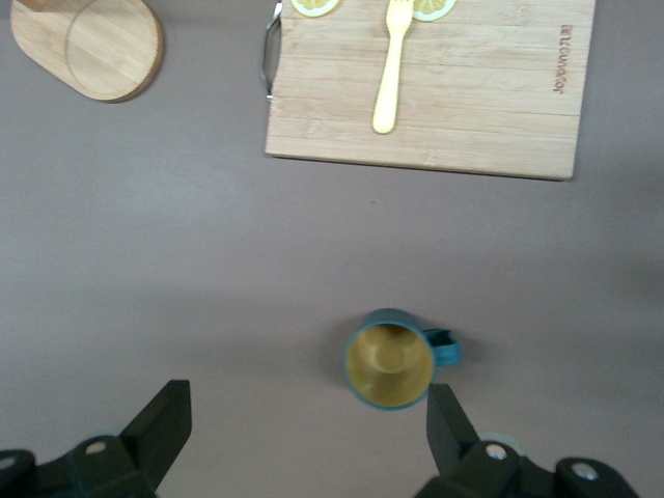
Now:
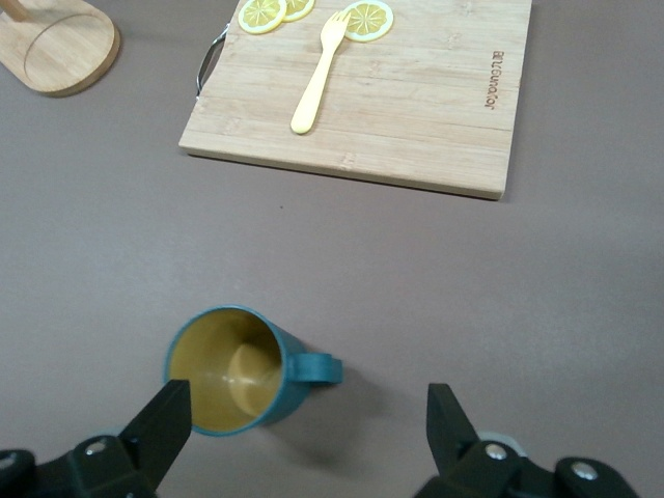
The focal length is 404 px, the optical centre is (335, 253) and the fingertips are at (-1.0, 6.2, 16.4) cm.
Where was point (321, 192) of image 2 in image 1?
[406, 184]
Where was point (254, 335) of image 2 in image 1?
[382, 324]
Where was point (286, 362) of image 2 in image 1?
[432, 355]
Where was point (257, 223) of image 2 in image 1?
[354, 219]
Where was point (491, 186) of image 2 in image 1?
[561, 173]
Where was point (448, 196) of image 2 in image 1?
[521, 180]
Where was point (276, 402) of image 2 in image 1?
[432, 384]
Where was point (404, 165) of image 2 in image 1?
[483, 158]
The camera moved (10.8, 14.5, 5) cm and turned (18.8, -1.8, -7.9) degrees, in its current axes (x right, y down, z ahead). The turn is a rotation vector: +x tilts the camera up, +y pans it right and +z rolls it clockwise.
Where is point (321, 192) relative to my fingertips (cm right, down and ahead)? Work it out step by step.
In image 1: (406, 184)
Lens distortion: small
With the camera's turn undone = (406, 184) rotated by (-18.8, 1.8, 7.9) degrees = (419, 329)
Shift in y = 329 − 192 = 137 px
Pixels from centre = 329 − 253 = 76 px
Depth = (focal length × move down − pixels from centre × move ahead) ÷ shift = (404 × 14.5 − 76 × 5) ÷ 137 = (5858 − 380) ÷ 137 = 5478 ÷ 137 = 40.0 cm
Right of the camera = (x − centre x) × depth ÷ focal length = (321 − 335) × 40.0 ÷ 404 = -1.4 cm
Down from the camera = (y − centre y) × depth ÷ focal length = (192 − 253) × 40.0 ÷ 404 = -6.0 cm
Offset = (right, down, depth) − fingertips = (-1.4, -6.0, 40.0) − (-1.0, 6.2, 16.4) = (-0.4, -12.2, 23.6) cm
Would closing now pinch that exact spot? no
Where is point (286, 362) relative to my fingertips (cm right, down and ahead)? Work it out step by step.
In image 1: (432, 355)
Lens distortion: small
With the camera's turn undone = (432, 355) rotated by (-18.8, 1.8, 7.9) degrees = (435, 533)
Shift in y = 533 − 362 = 171 px
Pixels from centre = 533 − 253 = 280 px
Depth = (focal length × move down − pixels from centre × move ahead) ÷ shift = (404 × 14.5 − 280 × 5) ÷ 171 = (5858 − 1400) ÷ 171 = 4458 ÷ 171 = 26.1 cm
Right of the camera = (x − centre x) × depth ÷ focal length = (286 − 335) × 26.1 ÷ 404 = -3.2 cm
Down from the camera = (y − centre y) × depth ÷ focal length = (362 − 253) × 26.1 ÷ 404 = 7.0 cm
Offset = (right, down, depth) − fingertips = (-3.2, 7.0, 26.1) − (-1.0, 6.2, 16.4) = (-2.2, 0.8, 9.7) cm
Would closing now pinch that exact spot? no
